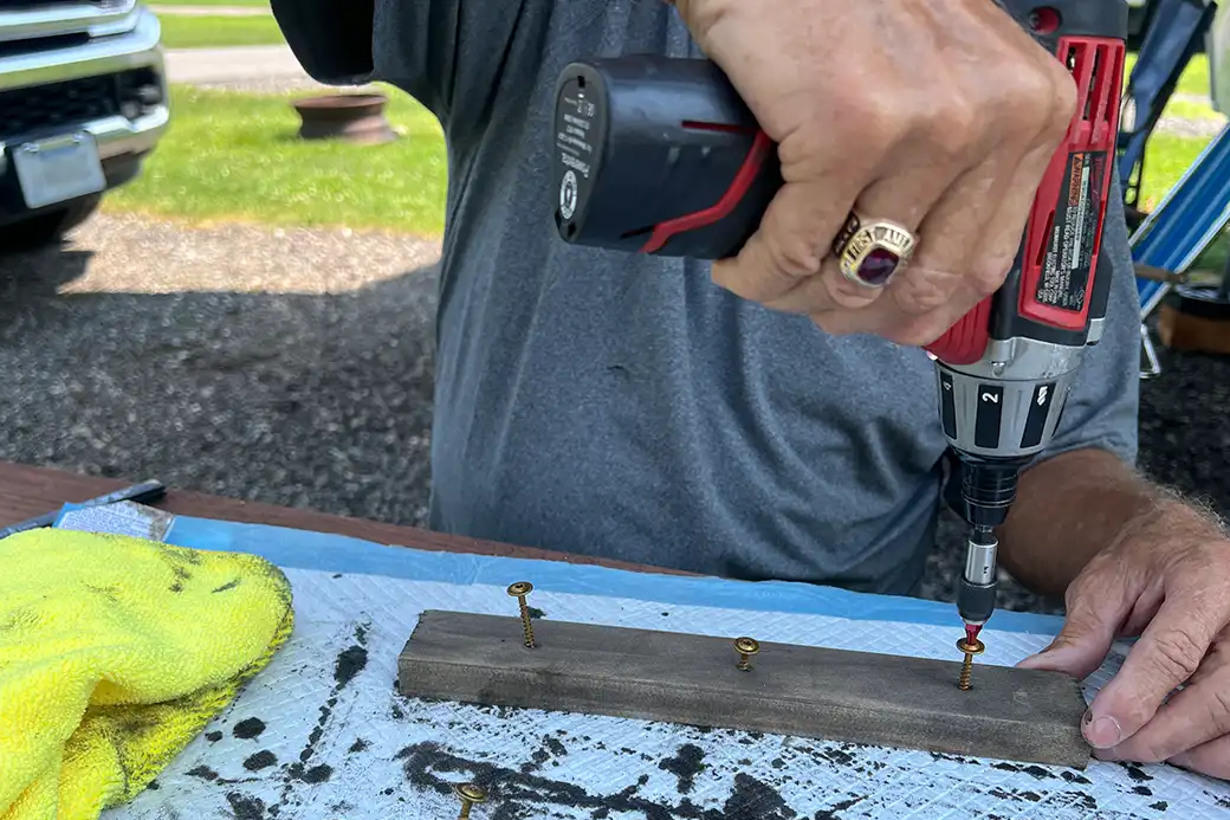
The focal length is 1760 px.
[request] Which is nearer to the camera, would you say: the gray stained wood plank at (x=744, y=696) or the gold class ring at (x=872, y=250)?
[reply] gold class ring
[request] distance the gray stained wood plank at (x=744, y=696) and the gold class ring at (x=872, y=250)
Give it in mm. Digits only.
[reply] 209
[request] How wide is the gold class ring at (x=872, y=250), so I know how far to open the claw, in mm? Digits only.
[reply] 24
